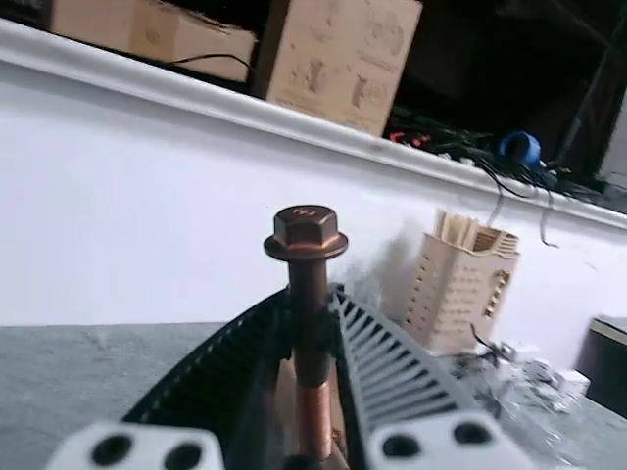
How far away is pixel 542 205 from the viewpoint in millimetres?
821

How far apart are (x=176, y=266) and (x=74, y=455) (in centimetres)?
44.2

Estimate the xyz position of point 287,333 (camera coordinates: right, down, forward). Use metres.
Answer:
(-0.007, 0.027, 0.125)

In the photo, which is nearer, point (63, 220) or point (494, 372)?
point (63, 220)

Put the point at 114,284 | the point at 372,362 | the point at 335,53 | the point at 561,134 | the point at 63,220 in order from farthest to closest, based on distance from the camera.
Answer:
the point at 561,134 > the point at 335,53 > the point at 114,284 > the point at 63,220 > the point at 372,362

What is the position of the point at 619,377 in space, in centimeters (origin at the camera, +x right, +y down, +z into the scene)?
(72.0, 33.1, 103.8)

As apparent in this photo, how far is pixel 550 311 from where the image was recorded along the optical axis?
95.2cm

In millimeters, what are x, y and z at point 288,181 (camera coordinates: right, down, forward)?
(-31, -68, 542)

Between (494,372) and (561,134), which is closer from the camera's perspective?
(494,372)

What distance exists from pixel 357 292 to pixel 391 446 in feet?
1.930

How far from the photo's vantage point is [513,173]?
795mm

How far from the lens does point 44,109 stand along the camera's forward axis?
1.264 ft

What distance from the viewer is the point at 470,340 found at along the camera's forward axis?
68.1 centimetres

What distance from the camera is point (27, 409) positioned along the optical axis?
339mm

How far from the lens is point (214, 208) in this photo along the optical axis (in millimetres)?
499

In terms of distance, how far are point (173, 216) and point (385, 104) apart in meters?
0.340

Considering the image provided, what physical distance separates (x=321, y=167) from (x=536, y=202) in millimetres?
466

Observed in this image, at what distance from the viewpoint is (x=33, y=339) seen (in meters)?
0.434

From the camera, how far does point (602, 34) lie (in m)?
1.123

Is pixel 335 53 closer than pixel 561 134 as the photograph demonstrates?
Yes

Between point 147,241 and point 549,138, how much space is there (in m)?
1.117

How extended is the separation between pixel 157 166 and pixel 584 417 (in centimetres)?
63.2

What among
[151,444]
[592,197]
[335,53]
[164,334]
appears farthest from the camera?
[592,197]
